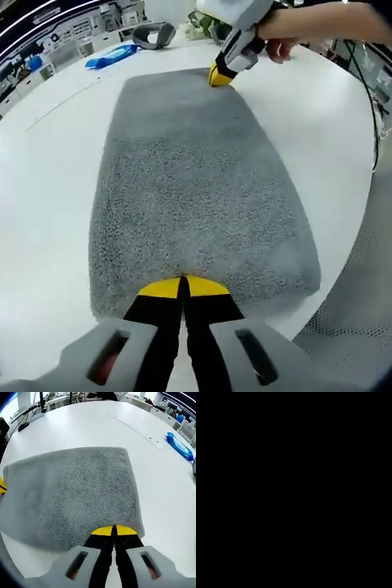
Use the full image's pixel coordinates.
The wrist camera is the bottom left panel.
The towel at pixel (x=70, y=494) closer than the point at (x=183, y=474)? Yes.
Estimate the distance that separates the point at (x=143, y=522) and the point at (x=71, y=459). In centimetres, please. Around 17.6 centimetres, point to point.
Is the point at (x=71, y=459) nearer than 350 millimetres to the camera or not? Yes.
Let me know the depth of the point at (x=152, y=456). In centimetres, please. Approximately 18.9 centimetres.
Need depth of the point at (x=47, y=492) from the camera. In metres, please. 0.129 metres or so.
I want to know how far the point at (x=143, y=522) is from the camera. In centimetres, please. It's about 12.6 centimetres away.
